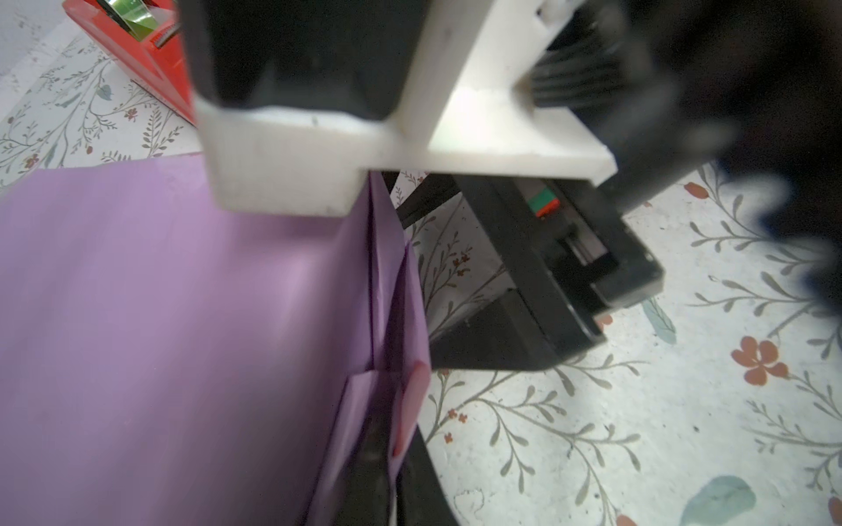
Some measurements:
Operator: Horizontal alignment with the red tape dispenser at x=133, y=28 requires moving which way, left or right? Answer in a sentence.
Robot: In this image, the red tape dispenser at x=133, y=28 sits on the gripper's left.
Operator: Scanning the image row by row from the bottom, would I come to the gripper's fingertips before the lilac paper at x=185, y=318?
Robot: Yes.
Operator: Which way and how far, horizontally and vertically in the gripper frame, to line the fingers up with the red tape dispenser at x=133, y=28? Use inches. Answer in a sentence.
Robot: The in-plane displacement from the gripper axis to the red tape dispenser at x=133, y=28 amounts to 7.6 in left and 5.3 in up.
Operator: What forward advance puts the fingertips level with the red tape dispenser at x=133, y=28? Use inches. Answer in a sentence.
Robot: In the pointing direction, the distance still to close between the jaws and the red tape dispenser at x=133, y=28 is 8.4 in.
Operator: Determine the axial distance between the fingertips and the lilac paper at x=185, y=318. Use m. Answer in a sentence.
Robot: The gripper's remaining advance to be level with the lilac paper at x=185, y=318 is 0.008 m.
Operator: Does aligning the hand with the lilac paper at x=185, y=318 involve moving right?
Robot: no
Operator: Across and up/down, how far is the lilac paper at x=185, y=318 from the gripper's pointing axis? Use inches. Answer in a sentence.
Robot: In the gripper's frame, pointing the fingers straight at the lilac paper at x=185, y=318 calls for a shift of 2.3 in left and 1.4 in up.
